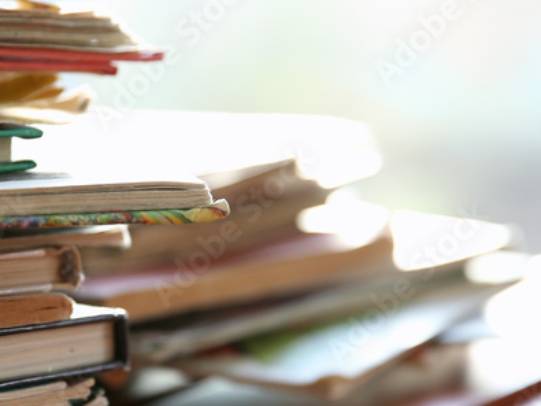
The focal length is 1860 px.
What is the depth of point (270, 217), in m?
0.691
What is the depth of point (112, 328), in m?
0.552
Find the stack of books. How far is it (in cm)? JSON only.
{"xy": [293, 268], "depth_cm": 68.5}
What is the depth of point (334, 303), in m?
0.695
